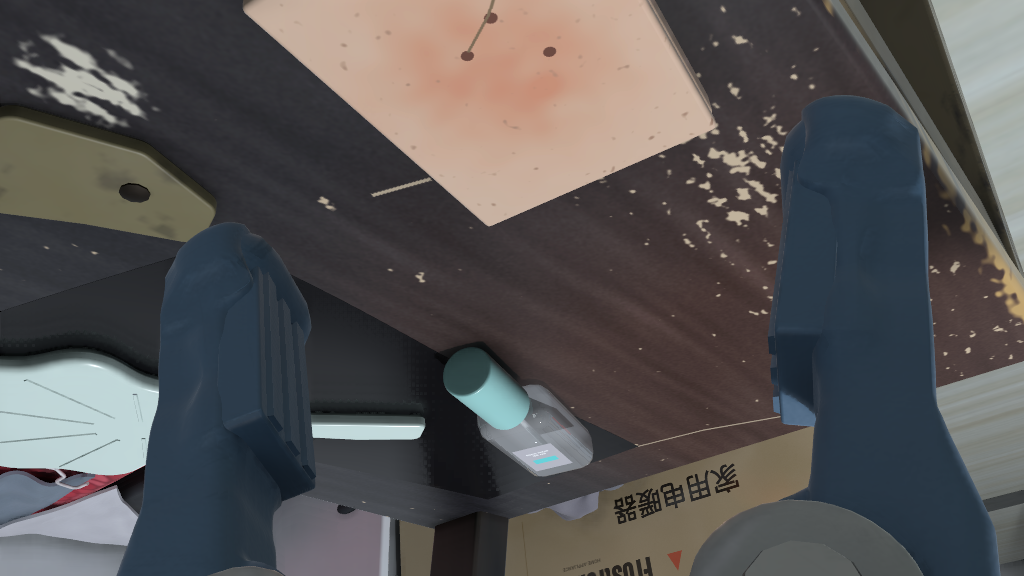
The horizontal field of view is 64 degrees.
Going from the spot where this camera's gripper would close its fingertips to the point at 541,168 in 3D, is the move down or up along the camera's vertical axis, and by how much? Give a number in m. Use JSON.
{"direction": "up", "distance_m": 0.023}

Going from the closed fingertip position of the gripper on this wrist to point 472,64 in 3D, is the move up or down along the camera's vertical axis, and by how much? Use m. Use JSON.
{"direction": "up", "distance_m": 0.042}

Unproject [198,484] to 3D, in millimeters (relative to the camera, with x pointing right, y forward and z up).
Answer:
(-34, 90, -22)

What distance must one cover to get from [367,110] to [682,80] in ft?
0.252

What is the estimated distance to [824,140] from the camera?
0.099 metres

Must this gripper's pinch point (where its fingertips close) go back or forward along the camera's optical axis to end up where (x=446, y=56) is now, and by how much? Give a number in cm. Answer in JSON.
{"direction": "forward", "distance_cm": 6.4}

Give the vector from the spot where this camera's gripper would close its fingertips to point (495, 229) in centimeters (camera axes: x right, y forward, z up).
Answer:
(-0.7, 14.4, 0.9)

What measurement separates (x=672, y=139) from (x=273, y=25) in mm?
105

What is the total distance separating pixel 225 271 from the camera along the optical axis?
0.113 metres

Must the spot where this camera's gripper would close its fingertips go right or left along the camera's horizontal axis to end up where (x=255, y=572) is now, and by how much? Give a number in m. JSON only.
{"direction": "left", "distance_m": 0.026}

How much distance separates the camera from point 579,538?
1.548 metres

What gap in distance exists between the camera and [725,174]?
10.02 inches

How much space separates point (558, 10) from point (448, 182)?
0.062 meters

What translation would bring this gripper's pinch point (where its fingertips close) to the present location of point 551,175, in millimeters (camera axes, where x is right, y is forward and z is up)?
(9, 104, 21)

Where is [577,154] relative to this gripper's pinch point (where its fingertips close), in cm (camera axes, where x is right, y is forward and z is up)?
(1.6, 9.7, 2.6)

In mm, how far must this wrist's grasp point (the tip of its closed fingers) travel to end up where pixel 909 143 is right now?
52

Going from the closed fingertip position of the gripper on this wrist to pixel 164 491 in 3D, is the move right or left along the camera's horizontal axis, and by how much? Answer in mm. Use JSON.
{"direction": "left", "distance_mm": 40}

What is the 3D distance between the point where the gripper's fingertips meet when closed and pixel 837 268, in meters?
0.048

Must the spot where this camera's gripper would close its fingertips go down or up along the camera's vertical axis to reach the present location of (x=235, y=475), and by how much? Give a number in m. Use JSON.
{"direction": "down", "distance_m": 0.031}

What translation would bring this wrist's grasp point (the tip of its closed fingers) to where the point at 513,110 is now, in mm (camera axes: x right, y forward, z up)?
(-2, 81, 34)
